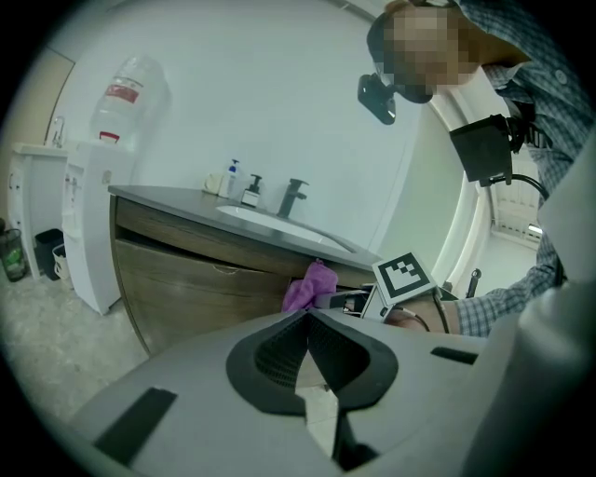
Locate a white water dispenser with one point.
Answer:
[93,214]

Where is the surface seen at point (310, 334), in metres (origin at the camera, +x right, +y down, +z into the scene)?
(0.006, 0.073, 0.094)

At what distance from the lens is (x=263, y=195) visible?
2.132ft

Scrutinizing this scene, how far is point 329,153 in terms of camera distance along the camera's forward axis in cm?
66.7

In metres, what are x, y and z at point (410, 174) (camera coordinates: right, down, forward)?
(0.903, -0.536, 0.948)

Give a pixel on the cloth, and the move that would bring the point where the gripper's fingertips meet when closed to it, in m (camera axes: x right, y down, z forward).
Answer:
[310, 286], offset (0.007, 0.029, 0.126)

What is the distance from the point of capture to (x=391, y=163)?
77.7 centimetres

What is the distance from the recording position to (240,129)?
0.531 m

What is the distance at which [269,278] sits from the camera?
261mm

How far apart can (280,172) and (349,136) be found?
44.8 centimetres

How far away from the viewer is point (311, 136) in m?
0.621

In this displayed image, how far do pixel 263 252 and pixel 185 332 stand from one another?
28.0cm

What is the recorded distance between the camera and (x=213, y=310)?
0.247 m

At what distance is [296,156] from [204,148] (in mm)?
445

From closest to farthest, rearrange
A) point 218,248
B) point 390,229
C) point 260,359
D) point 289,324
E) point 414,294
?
1. point 260,359
2. point 289,324
3. point 414,294
4. point 218,248
5. point 390,229

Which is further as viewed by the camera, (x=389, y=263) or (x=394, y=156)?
(x=394, y=156)

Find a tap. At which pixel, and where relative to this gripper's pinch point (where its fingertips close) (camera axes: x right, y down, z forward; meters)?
(292,197), offset (-0.049, -0.239, 0.500)

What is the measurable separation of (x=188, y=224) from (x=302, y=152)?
2.066 ft

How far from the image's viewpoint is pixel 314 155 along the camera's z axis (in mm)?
653

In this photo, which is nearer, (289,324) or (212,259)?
(289,324)
